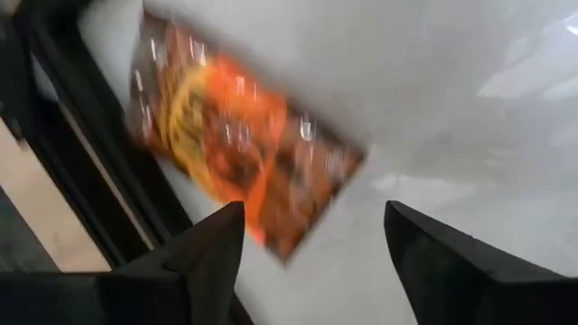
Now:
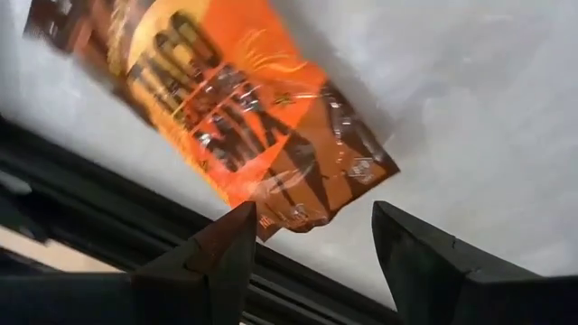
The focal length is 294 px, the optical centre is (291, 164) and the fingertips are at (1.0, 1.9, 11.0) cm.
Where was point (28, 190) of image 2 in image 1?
[51, 97]
